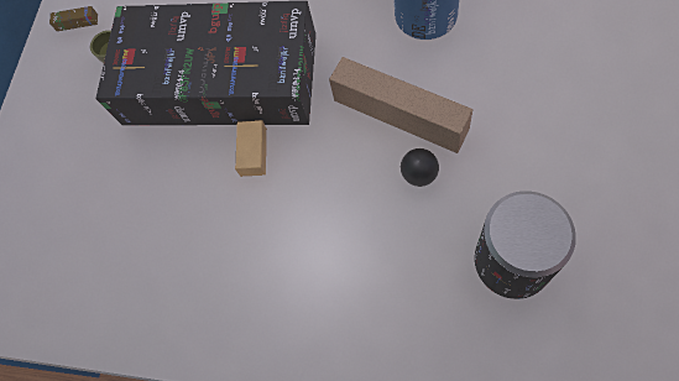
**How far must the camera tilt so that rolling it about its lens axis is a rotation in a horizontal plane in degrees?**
around 20 deg

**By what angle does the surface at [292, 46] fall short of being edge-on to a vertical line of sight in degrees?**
around 90 deg

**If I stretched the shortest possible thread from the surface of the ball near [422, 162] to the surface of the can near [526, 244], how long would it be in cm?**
around 7 cm

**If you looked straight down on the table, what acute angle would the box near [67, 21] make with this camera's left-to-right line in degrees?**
around 7 deg

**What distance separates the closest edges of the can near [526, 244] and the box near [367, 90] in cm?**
around 9 cm

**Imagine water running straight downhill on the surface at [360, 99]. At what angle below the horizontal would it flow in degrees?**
around 89 deg

